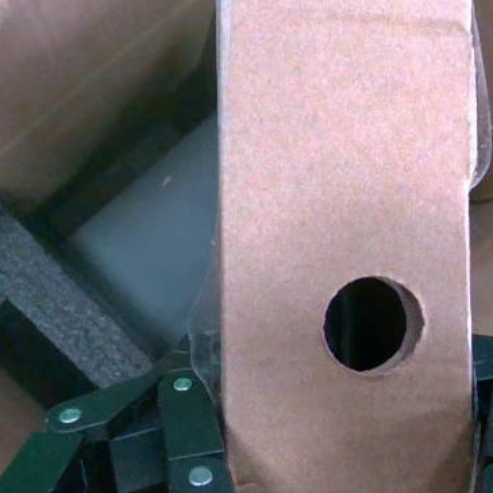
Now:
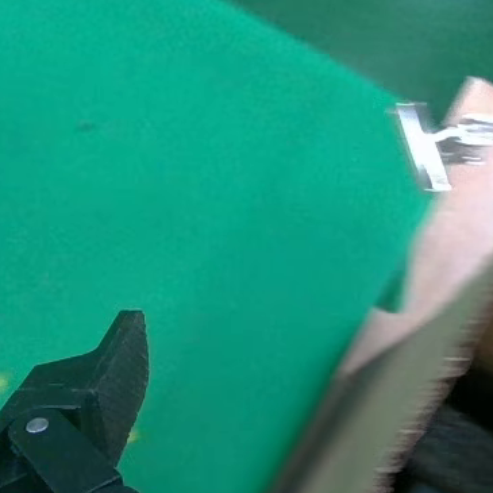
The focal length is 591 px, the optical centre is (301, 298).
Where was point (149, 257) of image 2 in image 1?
out of view
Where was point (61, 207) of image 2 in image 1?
out of view
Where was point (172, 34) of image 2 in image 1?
out of view
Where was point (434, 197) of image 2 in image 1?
out of view
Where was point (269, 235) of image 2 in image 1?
out of view
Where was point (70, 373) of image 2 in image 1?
on the gripper
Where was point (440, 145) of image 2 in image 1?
out of view
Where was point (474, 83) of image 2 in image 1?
out of view
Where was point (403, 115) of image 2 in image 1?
out of view
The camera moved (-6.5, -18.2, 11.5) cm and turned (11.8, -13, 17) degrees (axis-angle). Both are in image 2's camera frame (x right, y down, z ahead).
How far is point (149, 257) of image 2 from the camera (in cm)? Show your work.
In image 1: out of view, so can't triangulate
Depth ≈ 44.4 cm
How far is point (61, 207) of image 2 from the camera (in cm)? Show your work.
In image 1: out of view, so can't triangulate
Depth ≈ 45.4 cm
